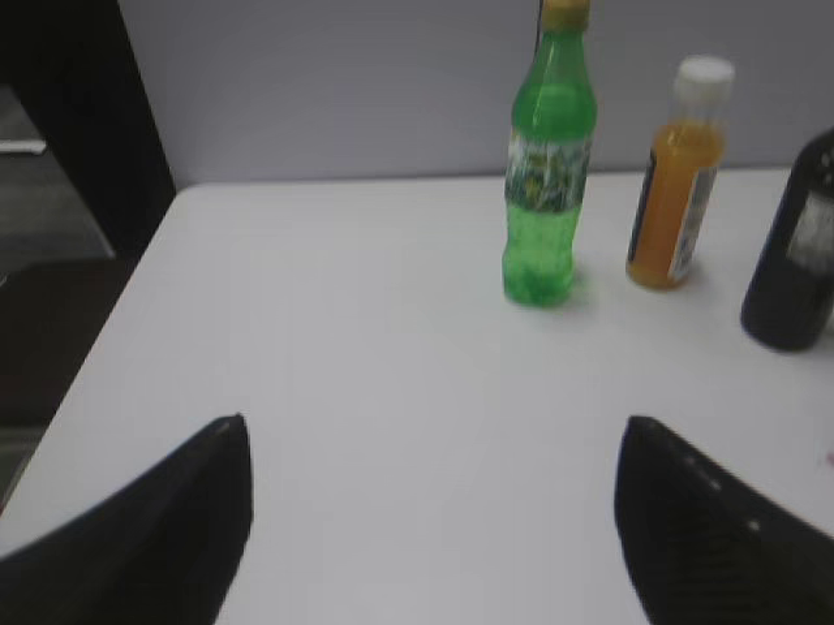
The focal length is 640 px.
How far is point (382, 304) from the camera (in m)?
0.56
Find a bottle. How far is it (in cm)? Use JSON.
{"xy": [554, 110], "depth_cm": 44.8}
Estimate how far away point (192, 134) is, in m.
0.69
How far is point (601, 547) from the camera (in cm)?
38.3
